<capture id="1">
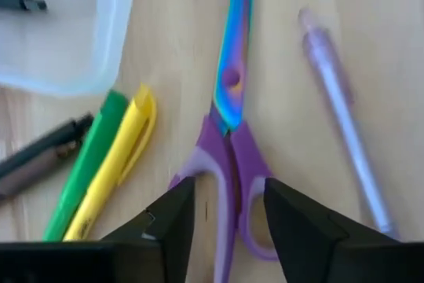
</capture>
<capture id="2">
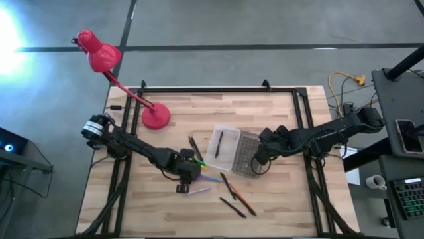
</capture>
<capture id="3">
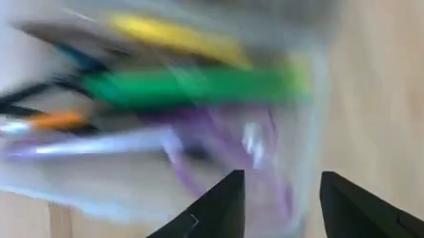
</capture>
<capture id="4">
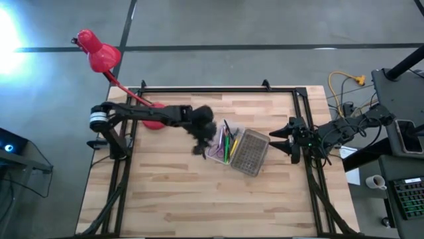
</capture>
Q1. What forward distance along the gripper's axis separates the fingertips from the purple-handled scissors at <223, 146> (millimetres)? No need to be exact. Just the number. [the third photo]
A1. 106

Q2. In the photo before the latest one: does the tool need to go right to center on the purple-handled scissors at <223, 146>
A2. No.

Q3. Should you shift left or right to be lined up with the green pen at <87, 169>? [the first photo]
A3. left

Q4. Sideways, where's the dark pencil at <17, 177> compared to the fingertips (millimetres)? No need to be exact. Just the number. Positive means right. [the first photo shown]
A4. -109

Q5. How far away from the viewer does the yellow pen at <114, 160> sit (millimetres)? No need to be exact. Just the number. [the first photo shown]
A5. 130

